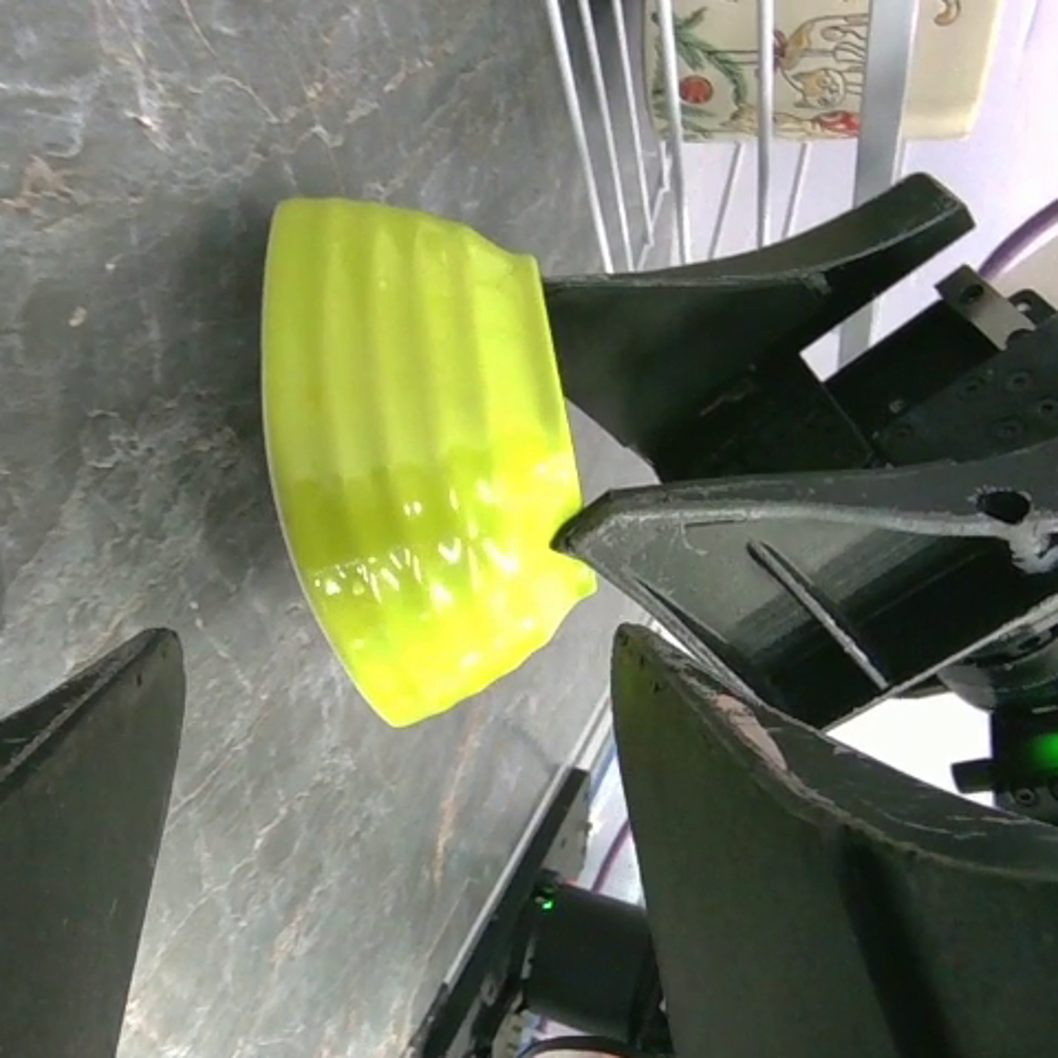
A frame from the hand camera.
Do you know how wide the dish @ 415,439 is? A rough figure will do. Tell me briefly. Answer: Around 54 mm, I'd say.
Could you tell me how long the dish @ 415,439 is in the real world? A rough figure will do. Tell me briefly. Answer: Maybe 97 mm.
